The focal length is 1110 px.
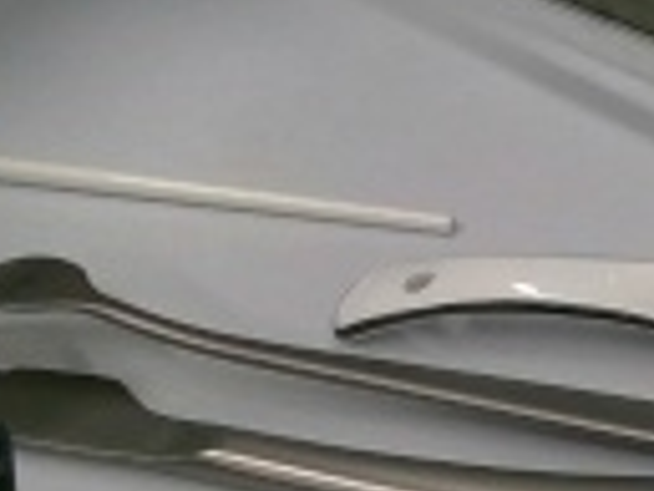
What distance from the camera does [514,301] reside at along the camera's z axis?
20.2cm

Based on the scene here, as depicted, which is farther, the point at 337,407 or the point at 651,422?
the point at 337,407

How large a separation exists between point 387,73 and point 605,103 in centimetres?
6.2

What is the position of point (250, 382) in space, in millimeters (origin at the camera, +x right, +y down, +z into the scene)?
(-15, 27, 220)

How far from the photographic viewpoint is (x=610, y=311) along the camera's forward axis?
19.5 cm

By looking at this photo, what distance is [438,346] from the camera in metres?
0.214

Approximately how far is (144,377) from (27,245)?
64 millimetres

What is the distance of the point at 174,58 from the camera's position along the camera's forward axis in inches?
13.13

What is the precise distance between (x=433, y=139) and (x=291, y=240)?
0.046 m

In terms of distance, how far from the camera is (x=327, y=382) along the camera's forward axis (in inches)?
8.26

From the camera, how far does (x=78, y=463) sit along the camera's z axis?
0.214 meters

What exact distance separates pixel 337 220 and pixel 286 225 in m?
0.012

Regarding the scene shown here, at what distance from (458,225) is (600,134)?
1.71 inches

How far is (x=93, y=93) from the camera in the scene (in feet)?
1.076

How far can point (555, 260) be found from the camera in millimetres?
206

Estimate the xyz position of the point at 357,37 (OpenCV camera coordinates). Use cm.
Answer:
(1.0, -5.7, 31.9)

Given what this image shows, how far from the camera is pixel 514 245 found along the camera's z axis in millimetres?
233

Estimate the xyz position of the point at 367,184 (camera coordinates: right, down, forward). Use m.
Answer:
(0.010, -0.014, 0.263)
